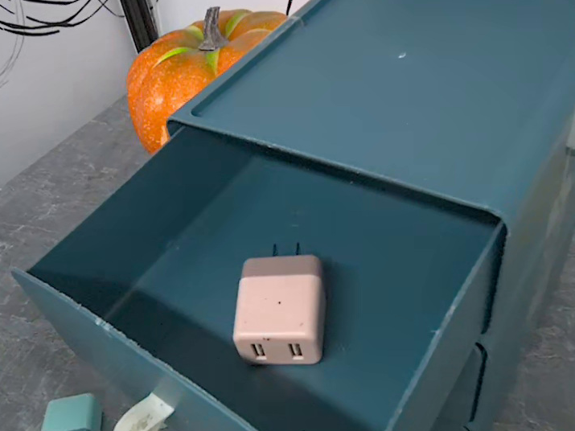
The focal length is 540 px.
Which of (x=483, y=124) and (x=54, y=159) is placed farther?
(x=54, y=159)

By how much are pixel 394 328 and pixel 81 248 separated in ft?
0.539

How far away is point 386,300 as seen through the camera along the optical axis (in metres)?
0.277

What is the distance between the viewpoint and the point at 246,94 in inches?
12.40

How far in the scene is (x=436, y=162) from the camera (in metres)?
0.243

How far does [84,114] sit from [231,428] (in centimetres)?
77.7

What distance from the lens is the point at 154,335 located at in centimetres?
28.8

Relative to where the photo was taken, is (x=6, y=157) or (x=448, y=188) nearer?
(x=448, y=188)

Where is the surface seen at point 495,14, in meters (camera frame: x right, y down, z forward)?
(0.118, -0.106, 0.329)

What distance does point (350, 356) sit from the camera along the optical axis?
258 mm

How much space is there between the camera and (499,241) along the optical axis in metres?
0.221

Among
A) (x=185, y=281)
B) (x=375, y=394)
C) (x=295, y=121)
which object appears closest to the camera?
(x=375, y=394)

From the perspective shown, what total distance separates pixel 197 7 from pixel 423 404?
0.758 meters

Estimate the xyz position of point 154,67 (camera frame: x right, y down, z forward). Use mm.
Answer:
(-146, -147, 582)

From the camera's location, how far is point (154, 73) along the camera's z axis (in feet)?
1.866

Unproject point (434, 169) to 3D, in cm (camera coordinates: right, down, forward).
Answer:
(6.2, -1.8, 23.9)

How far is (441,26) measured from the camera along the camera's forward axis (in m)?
0.331

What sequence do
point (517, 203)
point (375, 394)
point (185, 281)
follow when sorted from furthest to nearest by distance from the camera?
point (185, 281) > point (375, 394) > point (517, 203)

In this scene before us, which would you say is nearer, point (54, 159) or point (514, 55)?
point (514, 55)

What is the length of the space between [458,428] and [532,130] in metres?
0.162

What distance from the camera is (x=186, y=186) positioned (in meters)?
0.328

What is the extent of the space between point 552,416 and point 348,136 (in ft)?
0.835

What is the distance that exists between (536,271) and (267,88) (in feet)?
0.567
